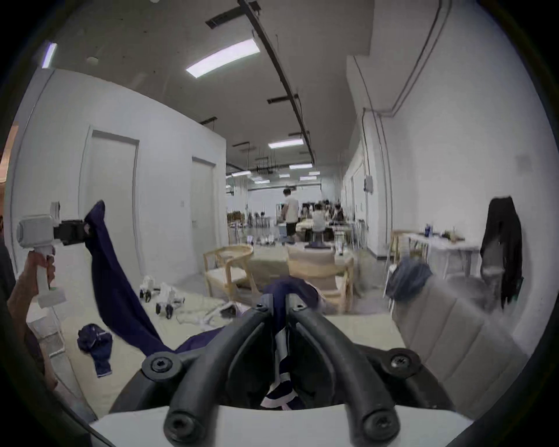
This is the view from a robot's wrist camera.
Pixel (371, 104) vs pixel (292, 247): is the first one nearer the camera?
Answer: no
From this vantage point, how far off is pixel (417, 187)?
Answer: 2.29 meters
Which is the closer of the two, pixel (350, 285) or pixel (418, 205)?
Answer: pixel (350, 285)
How far is pixel (362, 106) from pixel (371, 104)?
Answer: 0.28 meters
How far from the camera would you say pixel (362, 106) is?
Answer: 3.03 meters
Estimate, in the real 3D scene, the distance from pixel (221, 273) to pixel (417, 187).
Answer: 3.45 meters
What distance separates pixel (221, 273) from the camera?
Answer: 1.76 meters
